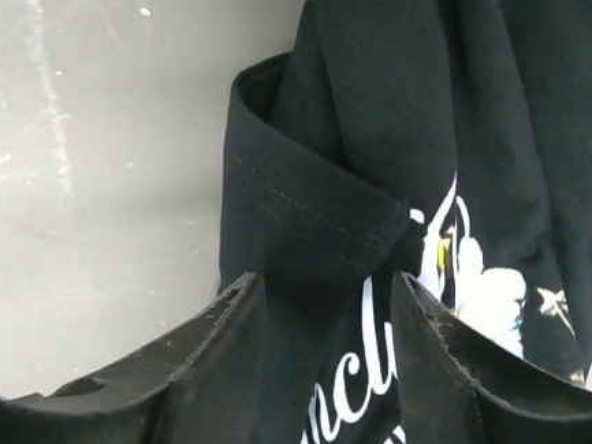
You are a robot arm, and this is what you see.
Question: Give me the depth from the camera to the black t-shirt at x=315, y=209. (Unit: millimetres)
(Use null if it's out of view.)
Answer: 135

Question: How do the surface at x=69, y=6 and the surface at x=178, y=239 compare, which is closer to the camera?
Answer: surface at x=69, y=6

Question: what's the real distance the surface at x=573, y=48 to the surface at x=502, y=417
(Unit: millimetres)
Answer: 150

